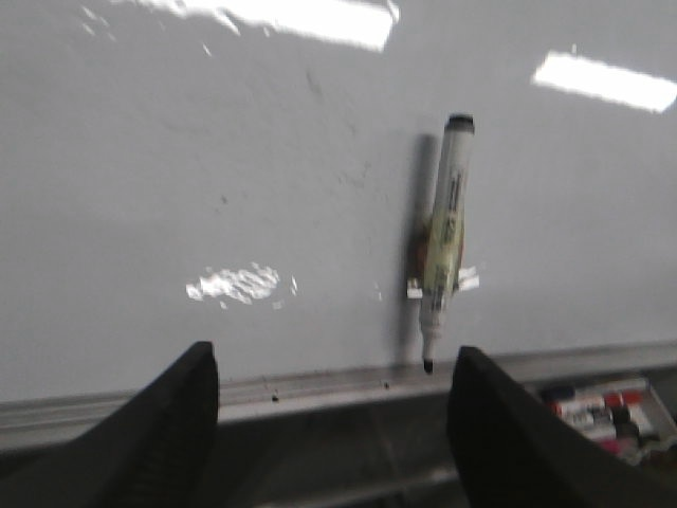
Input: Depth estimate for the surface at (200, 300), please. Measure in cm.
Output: 22.3 centimeters
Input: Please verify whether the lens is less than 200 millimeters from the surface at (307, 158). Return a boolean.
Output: false
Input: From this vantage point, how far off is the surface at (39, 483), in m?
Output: 0.062 meters
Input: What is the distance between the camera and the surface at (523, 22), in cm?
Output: 30.5 centimeters
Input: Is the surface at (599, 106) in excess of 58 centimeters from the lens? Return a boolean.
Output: false
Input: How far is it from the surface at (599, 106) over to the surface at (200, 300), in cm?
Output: 27.9 centimeters
